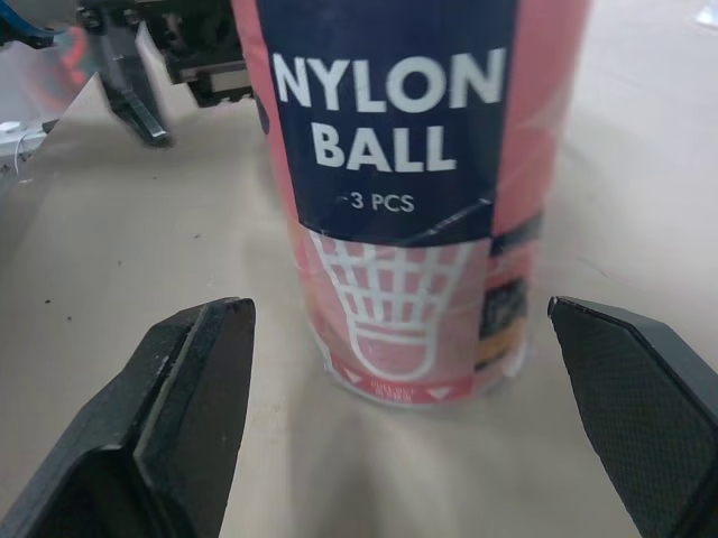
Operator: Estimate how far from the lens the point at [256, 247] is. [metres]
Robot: About 0.171 m.
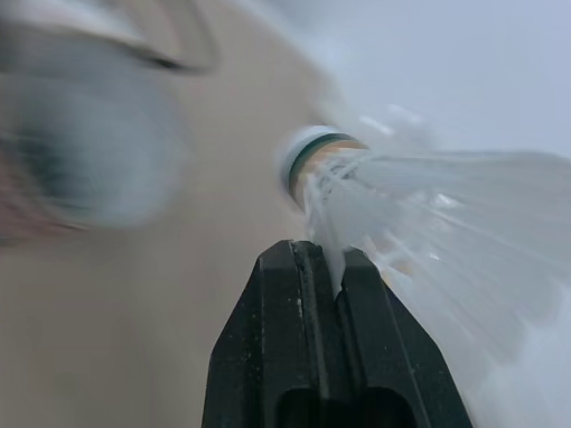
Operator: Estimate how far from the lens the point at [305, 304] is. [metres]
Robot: About 0.069 m.
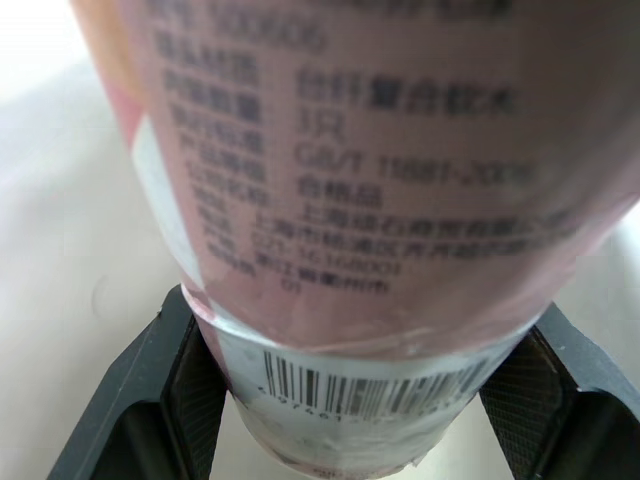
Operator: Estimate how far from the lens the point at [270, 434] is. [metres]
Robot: About 0.070 m.
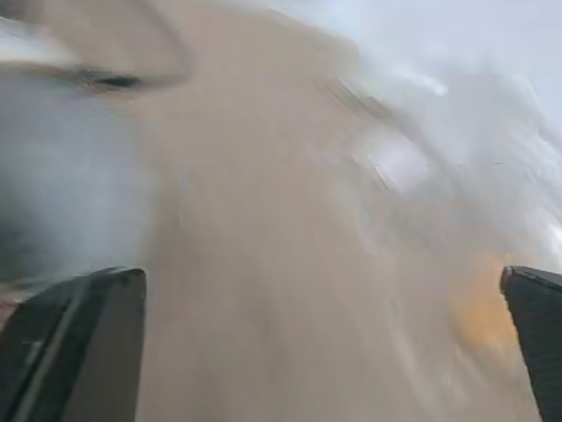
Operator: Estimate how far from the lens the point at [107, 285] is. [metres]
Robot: About 0.079 m.
